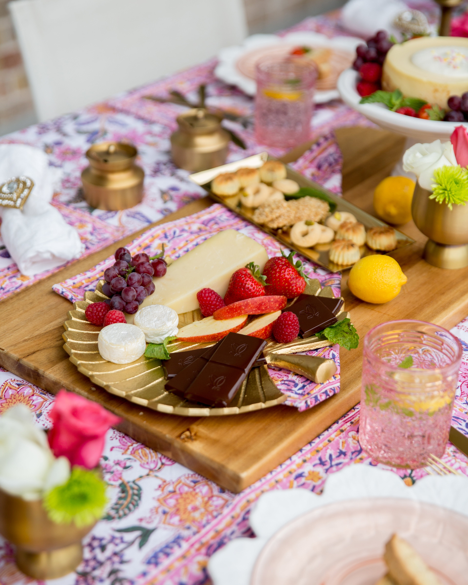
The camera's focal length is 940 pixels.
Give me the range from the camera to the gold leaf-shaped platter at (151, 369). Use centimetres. 88.6 cm
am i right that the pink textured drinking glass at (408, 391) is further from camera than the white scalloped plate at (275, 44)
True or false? false
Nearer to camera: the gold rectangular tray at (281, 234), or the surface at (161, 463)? the surface at (161, 463)
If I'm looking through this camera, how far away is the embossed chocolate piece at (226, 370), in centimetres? 85.3 cm
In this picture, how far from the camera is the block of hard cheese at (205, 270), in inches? 39.1 in
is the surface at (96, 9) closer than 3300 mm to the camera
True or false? true
